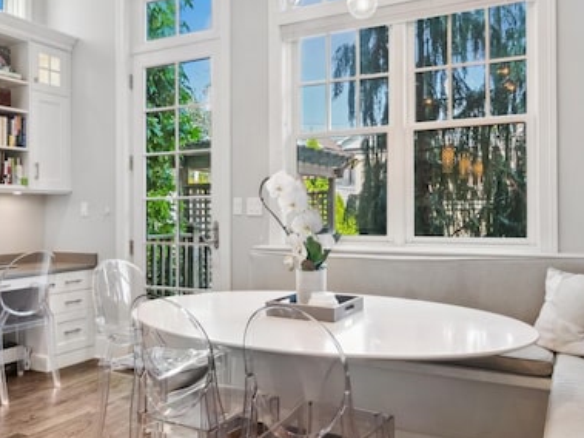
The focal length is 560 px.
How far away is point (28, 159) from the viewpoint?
13.8ft

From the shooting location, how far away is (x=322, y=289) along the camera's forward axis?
2306 mm

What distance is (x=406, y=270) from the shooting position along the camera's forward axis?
9.37ft

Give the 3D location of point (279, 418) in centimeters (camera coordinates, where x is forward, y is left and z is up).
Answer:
(174, 4, -62)

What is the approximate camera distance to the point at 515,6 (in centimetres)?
293

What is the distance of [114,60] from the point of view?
4.27 m

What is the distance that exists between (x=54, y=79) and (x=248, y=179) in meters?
1.88

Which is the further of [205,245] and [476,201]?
[205,245]

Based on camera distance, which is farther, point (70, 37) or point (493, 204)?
point (70, 37)

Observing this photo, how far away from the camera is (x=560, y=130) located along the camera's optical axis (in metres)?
2.75

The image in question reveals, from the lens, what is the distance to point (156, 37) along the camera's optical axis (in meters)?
4.19

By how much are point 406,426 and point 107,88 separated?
3253 millimetres

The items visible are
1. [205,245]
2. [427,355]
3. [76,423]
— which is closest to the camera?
[427,355]

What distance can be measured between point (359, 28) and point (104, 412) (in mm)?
2525

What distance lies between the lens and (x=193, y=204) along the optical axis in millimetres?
4003

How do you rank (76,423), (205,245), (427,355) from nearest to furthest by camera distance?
(427,355) → (76,423) → (205,245)

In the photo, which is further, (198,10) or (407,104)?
(198,10)

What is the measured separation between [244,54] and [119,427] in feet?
7.78

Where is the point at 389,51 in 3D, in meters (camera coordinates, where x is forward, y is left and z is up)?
(3.27, -0.58, 0.99)

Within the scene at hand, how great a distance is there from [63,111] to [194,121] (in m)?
1.17

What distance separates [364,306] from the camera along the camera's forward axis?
2467mm

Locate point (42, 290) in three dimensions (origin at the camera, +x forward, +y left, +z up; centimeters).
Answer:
(365, 162, -46)

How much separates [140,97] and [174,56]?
44 cm
